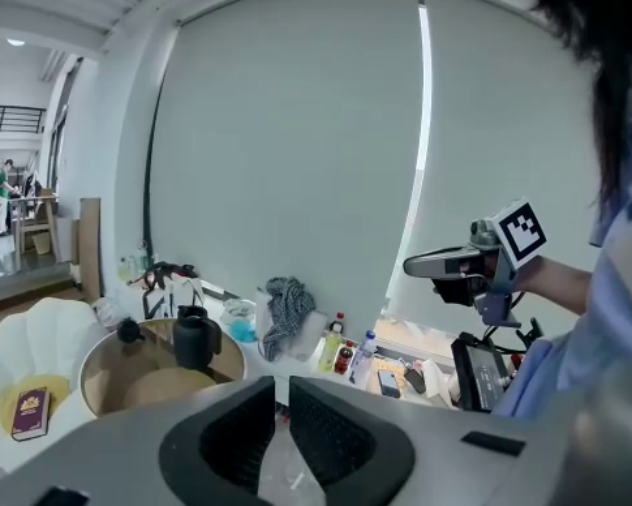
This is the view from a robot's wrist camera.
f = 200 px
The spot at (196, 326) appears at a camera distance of 0.50 meters.
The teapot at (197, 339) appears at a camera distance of 0.50 meters.
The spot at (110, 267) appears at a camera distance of 1.06 meters.
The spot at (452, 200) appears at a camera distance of 0.74 meters.
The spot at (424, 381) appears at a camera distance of 0.69 meters.
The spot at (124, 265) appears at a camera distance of 1.04 meters.
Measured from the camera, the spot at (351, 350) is 0.75 meters away.
